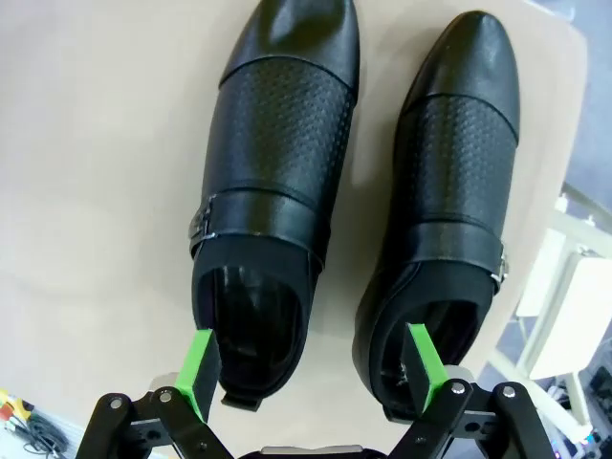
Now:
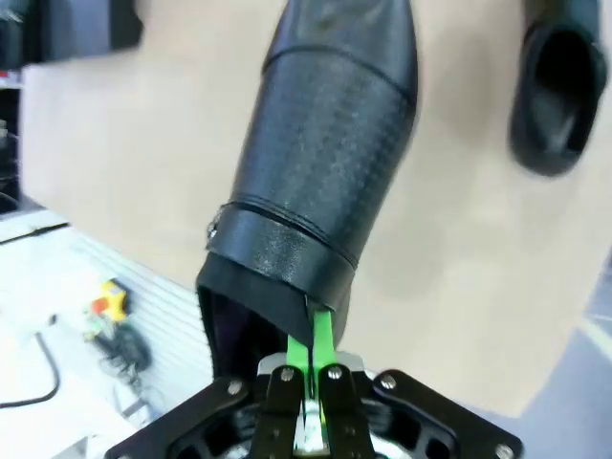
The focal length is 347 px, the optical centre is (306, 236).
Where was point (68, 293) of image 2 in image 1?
out of view
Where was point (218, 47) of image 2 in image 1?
[14, 217]
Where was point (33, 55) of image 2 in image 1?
out of view
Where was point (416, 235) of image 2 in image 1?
[270, 402]
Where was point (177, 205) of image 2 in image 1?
[38, 367]
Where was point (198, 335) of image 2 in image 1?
hidden
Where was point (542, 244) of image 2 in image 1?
hidden
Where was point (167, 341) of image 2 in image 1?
[76, 428]
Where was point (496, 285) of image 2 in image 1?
[357, 424]
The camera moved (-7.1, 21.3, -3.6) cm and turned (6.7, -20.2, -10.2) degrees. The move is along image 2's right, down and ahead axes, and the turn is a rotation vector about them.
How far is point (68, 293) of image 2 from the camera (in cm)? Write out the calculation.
Match in image 1: out of view, so can't triangulate
Depth ≈ 75.9 cm
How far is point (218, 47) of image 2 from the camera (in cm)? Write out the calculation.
Match in image 1: (14, 217)
Lens distortion: too large to triangulate
Depth ≈ 38.5 cm
